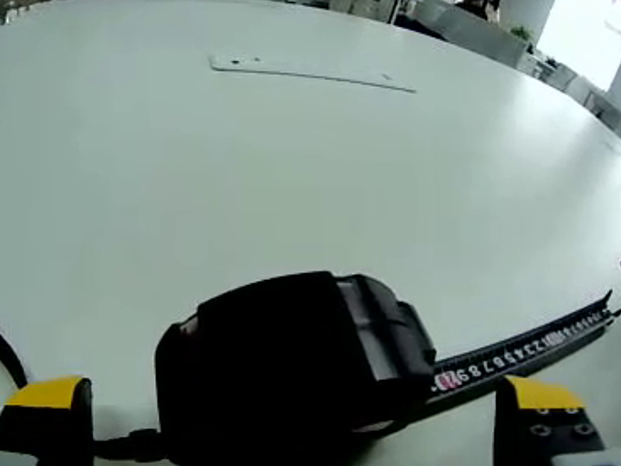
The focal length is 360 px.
The nearer to the camera, of the spot at pixel [312, 263] and the spot at pixel [403, 463], is the spot at pixel [403, 463].
The photo places the spot at pixel [378, 143] at a depth of 32.9 cm.
The spot at pixel [38, 349] has a depth from the camera of 12.2 cm.
